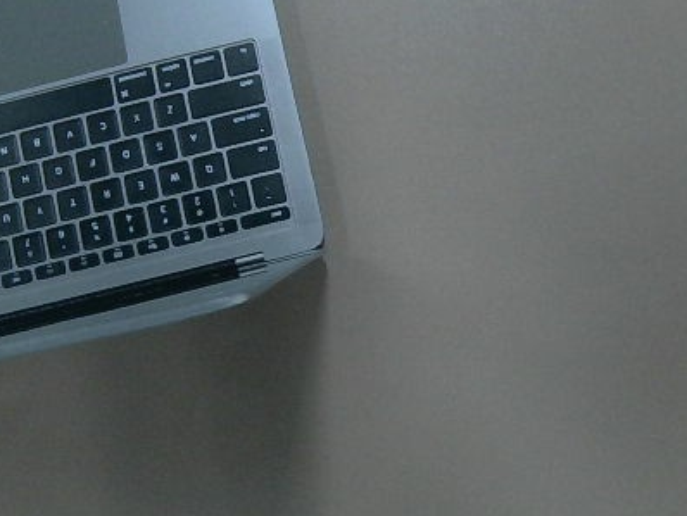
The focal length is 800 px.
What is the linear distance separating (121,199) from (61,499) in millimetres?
161

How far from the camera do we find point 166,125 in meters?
0.43

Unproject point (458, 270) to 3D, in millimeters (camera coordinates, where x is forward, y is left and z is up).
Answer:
(413, -60, -6)

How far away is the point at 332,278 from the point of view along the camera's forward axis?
421 mm

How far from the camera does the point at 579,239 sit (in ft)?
1.33

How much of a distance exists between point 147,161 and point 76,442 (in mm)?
154

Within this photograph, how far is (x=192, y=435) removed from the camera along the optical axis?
16.61 inches

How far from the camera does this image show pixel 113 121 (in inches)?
17.22

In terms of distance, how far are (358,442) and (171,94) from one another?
21.1 cm

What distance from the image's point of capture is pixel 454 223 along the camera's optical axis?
41.6cm

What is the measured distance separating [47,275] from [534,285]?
0.26 metres

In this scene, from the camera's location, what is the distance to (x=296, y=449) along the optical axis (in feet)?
1.36

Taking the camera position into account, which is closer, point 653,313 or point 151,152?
point 653,313

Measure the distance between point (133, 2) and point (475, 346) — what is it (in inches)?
10.42

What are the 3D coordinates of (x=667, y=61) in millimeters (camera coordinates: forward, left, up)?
(411, -170, 104)

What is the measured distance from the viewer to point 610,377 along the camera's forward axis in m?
0.40

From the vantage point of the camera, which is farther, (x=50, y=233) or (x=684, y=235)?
(x=50, y=233)

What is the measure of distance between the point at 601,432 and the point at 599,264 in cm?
8.4

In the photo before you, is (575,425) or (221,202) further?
(221,202)

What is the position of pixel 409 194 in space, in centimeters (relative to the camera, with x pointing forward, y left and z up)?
(42.1, -3.5, 3.4)

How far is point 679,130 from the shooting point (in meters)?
0.41
